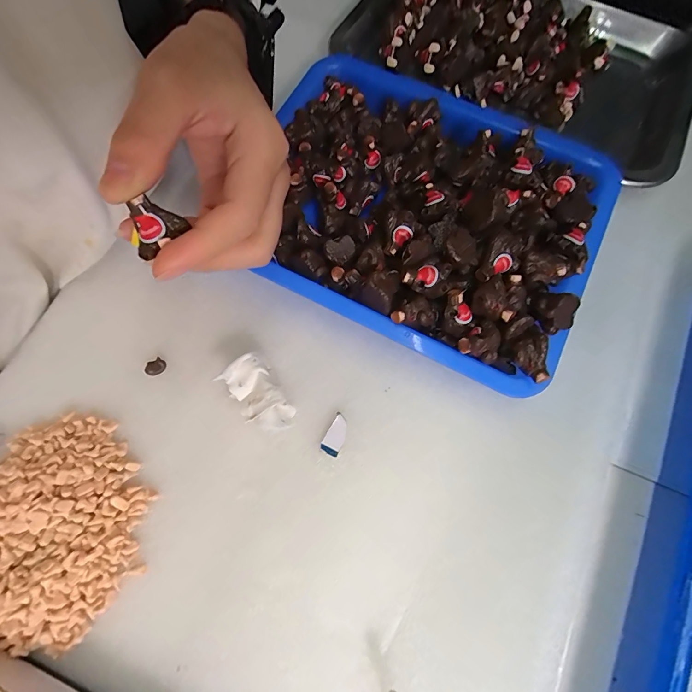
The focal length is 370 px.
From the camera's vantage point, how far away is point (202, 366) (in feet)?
0.735

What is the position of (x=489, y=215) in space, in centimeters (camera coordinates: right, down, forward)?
(7.7, -7.1, 19.9)

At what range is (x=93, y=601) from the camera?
0.179 meters

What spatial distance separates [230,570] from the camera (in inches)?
7.60

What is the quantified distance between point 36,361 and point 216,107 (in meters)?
0.185

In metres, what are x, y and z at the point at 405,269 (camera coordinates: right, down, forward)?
(0.032, -0.041, 0.196)

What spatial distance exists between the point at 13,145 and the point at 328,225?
150mm

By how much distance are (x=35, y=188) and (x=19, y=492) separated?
14.8 cm

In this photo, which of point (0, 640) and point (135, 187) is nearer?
point (135, 187)

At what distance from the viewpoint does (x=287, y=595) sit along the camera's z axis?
0.617 ft

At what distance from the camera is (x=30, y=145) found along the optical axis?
163 millimetres

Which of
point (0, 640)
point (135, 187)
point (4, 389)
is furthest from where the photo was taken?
point (4, 389)

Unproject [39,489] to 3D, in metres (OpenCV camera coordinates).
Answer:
(-0.152, 0.071, 0.183)

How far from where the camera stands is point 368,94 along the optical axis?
25.6 cm

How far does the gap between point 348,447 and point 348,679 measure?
108 millimetres

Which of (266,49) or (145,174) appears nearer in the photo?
(145,174)

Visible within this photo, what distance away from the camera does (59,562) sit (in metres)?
0.174

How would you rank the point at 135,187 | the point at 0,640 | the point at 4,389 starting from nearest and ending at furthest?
the point at 135,187
the point at 0,640
the point at 4,389

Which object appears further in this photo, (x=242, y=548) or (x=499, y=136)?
(x=499, y=136)

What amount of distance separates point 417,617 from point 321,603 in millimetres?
50

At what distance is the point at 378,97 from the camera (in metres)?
0.255

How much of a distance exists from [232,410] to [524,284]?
0.588 feet

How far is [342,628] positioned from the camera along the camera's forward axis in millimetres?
184
